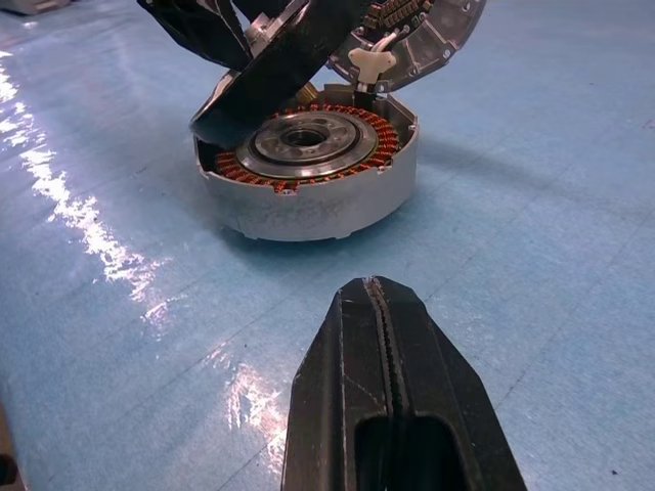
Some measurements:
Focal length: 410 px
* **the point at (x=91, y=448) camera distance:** 12 centimeters
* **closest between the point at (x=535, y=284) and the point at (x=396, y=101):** The point at (x=535, y=284)
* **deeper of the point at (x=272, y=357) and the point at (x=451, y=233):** The point at (x=451, y=233)
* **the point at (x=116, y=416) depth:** 12 centimeters
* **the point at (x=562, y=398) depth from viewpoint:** 11 centimeters
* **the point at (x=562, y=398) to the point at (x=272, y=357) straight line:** 9 centimeters
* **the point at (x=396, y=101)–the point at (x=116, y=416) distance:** 16 centimeters
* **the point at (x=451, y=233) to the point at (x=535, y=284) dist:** 4 centimeters
